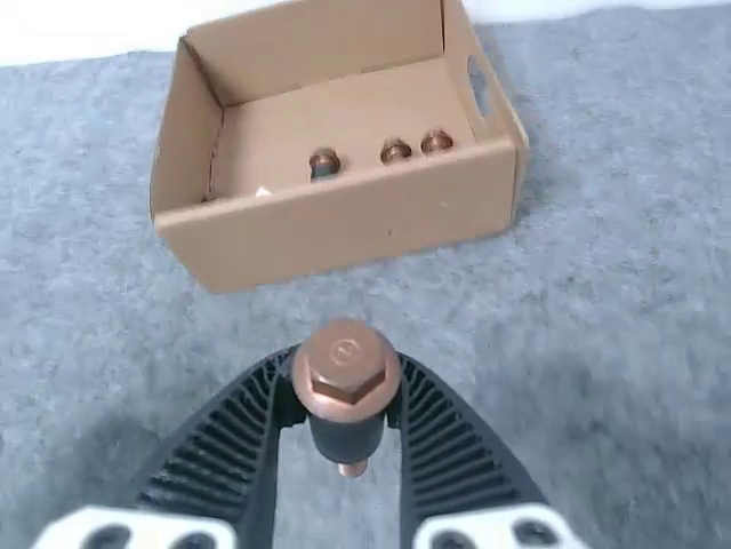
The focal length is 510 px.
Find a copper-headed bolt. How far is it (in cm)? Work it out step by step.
Position in the image: (323, 160)
Endpoints: (310, 165), (339, 158)
Span in pixels = sqrt((339 - 310)**2 + (165 - 158)**2) = 30 px
Real span ~ 2.0 cm
Depth = focal length * real span / span in pixels = 510 * 2.0 / 30 = 34.0 cm
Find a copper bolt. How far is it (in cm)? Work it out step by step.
Position in the image: (438, 140)
Endpoints: (421, 144), (450, 136)
Span in pixels = sqrt((450 - 421)**2 + (144 - 136)**2) = 30 px
Real span ~ 2.0 cm
Depth = focal length * real span / span in pixels = 510 * 2.0 / 30 = 34.0 cm
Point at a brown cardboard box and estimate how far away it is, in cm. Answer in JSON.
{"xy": [278, 82], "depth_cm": 40.6}
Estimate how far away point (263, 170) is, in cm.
36.5
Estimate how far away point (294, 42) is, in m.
0.384
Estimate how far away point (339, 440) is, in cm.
12.0
